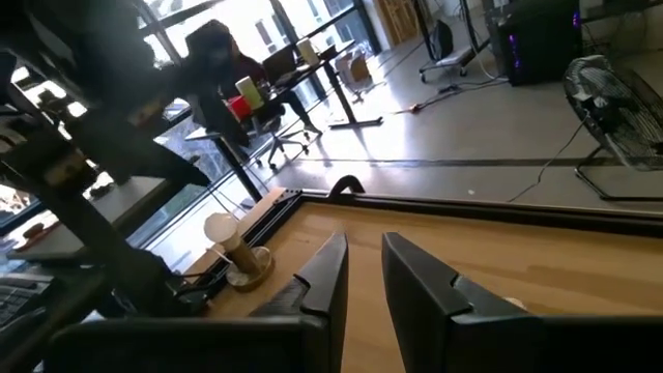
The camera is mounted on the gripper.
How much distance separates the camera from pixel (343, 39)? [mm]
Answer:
Its depth is about 5199 millimetres.
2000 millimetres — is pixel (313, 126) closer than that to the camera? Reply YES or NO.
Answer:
NO
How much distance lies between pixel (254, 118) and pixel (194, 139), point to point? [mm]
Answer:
Estimated: 515 millimetres.
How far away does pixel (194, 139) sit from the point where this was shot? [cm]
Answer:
It's roughly 259.4 centimetres from the lens.
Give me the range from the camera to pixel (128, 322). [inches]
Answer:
Its depth is about 1.4 inches.
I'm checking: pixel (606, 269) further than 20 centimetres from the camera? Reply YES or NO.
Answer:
YES
